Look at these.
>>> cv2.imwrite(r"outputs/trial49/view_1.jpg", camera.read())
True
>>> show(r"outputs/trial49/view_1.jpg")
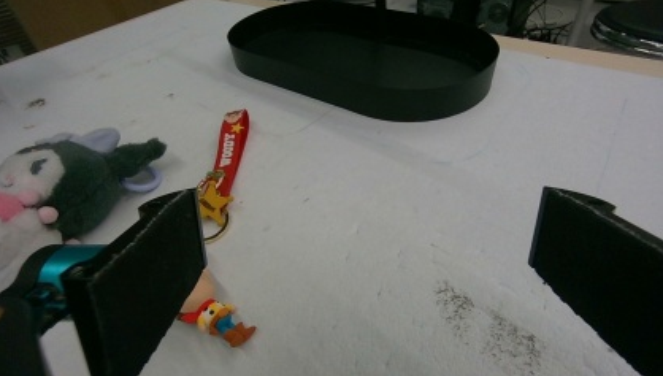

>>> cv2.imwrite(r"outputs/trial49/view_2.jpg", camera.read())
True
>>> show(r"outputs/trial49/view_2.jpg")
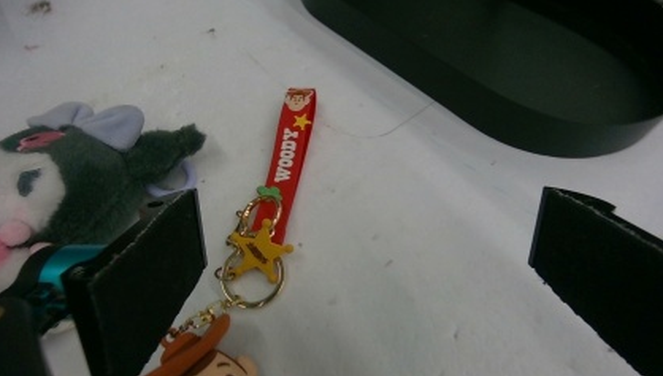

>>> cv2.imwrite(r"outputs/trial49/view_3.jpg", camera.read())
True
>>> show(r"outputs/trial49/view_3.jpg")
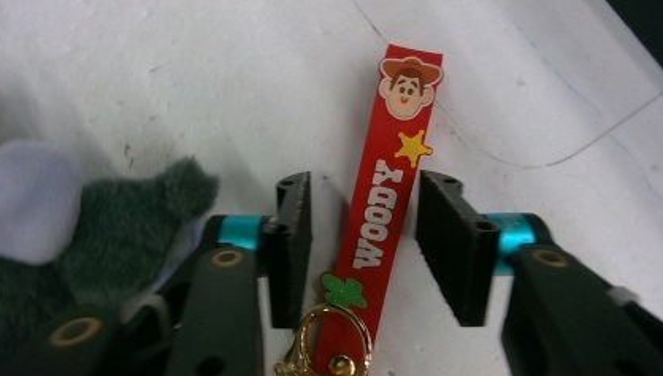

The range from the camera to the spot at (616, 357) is 4.5 centimeters.
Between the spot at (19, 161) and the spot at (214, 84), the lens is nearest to the spot at (19, 161).
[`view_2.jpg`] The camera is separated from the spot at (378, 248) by 17.3 centimeters.
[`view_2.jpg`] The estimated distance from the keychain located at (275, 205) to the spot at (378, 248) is 5.7 centimeters.
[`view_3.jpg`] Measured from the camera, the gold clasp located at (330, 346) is 10.2 centimeters away.
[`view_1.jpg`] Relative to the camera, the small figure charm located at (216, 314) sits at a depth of 16.3 centimeters.
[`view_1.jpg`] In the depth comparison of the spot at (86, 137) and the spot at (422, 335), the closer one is the spot at (422, 335).
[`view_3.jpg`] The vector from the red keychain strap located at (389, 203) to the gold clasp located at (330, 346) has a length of 4.6 centimeters.
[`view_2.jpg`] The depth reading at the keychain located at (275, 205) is 17.8 centimeters.
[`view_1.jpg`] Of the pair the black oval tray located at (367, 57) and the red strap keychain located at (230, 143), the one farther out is the black oval tray.
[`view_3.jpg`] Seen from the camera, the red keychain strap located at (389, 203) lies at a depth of 10.1 centimeters.
